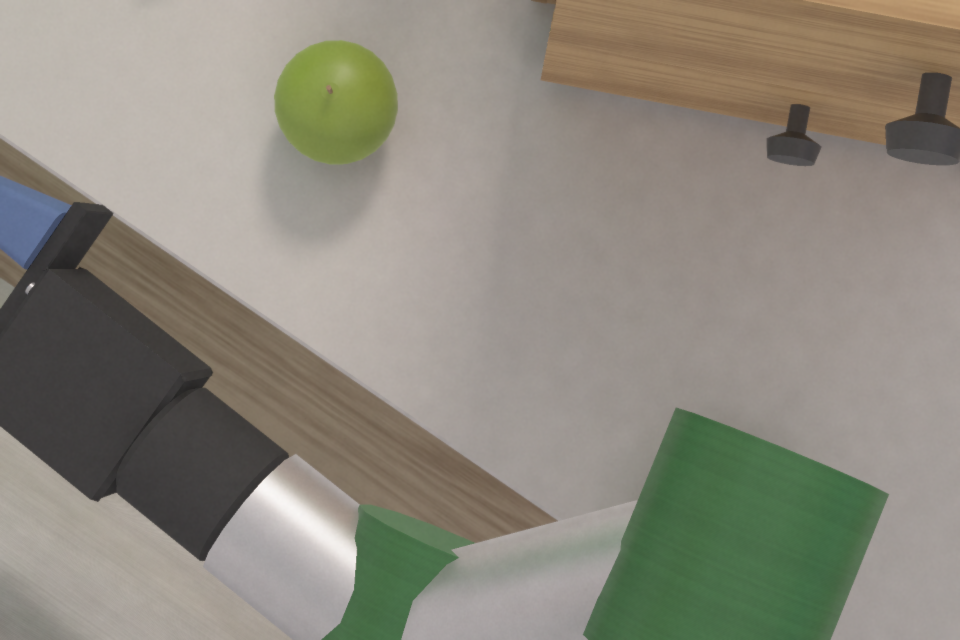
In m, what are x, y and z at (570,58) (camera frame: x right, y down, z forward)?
(0.045, -0.130, 0.741)

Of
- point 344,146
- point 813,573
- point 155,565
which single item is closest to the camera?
point 813,573

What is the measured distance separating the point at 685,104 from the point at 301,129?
205 mm

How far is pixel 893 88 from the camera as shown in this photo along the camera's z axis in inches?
20.92

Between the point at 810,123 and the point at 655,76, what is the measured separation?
9.8cm

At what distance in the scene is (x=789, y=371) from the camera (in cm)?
81.2

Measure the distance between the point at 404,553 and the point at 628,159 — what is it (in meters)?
0.386

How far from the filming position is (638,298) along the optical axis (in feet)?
2.670

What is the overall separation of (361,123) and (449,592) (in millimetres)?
351

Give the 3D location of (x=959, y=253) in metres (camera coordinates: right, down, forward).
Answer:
(0.262, -0.036, 0.815)

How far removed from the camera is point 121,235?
1.500m

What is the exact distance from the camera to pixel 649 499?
0.425 metres

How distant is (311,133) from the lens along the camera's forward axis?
2.509 ft

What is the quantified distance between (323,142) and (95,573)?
24.5 centimetres

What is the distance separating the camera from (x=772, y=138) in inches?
29.26

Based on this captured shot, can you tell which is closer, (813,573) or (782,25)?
(813,573)

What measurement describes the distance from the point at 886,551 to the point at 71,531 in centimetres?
43.6

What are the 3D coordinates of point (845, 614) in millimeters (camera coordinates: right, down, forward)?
(198, 160, 807)

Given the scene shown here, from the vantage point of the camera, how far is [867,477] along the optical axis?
810 mm

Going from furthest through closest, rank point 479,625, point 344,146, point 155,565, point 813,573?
point 155,565
point 344,146
point 479,625
point 813,573

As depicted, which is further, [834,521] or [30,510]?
[30,510]

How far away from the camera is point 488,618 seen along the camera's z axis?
45.8 cm

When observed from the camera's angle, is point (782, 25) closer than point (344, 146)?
Yes
